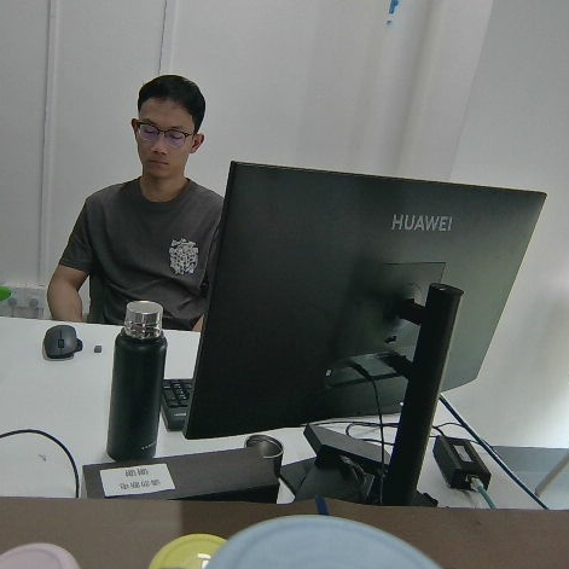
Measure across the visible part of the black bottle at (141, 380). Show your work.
Actual size ≈ 6.4 cm
Opposite edges: (113, 379), (161, 382)
Apparent size = sqrt((161 - 113)^2 + (382 - 379)^2) = 48 px
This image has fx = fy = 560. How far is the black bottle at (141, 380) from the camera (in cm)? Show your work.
Distance from the camera = focal length * actual size / apparent size = 560 * 6.4 / 48 = 74.7 cm
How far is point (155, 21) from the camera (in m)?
2.143
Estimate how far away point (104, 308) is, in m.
1.604
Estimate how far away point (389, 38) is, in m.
1.969
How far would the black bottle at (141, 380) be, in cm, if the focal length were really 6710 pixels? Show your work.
Distance from the camera = focal length * actual size / apparent size = 6710 * 6.4 / 48 = 894.7 cm
